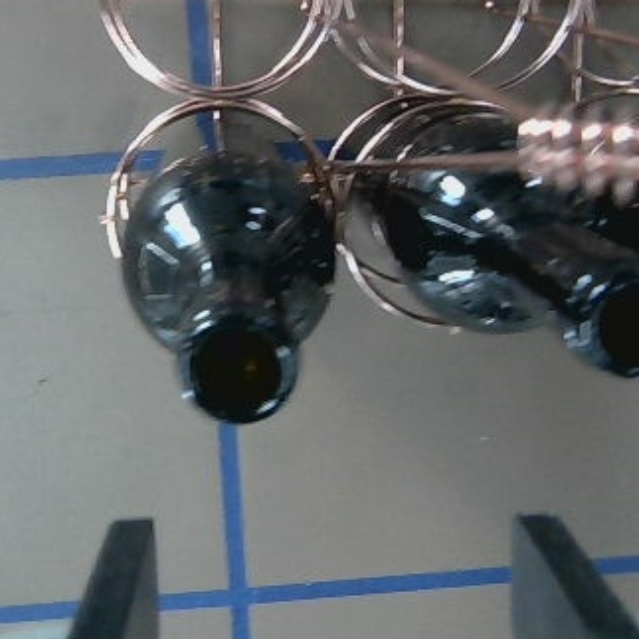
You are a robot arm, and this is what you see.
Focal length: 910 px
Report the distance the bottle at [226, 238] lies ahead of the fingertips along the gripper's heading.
~12.1 cm

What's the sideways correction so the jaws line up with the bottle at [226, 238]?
left: 2.4 cm

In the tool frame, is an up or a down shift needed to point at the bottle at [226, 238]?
up

